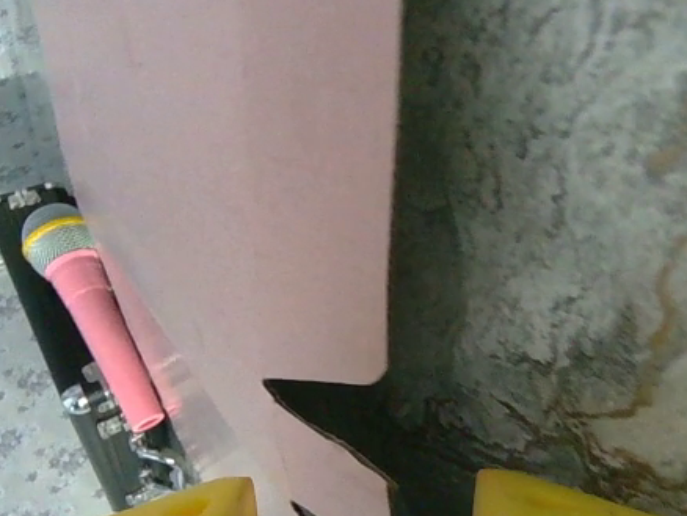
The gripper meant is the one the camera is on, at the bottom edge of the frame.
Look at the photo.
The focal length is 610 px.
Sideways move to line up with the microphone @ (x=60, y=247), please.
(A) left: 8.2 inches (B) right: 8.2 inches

(A) left: 8.2 inches

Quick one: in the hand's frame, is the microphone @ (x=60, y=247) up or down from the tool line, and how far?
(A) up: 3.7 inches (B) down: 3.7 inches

(B) down: 3.7 inches

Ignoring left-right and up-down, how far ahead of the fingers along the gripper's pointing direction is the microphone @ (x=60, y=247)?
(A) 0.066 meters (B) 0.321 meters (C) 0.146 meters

(B) 0.321 meters

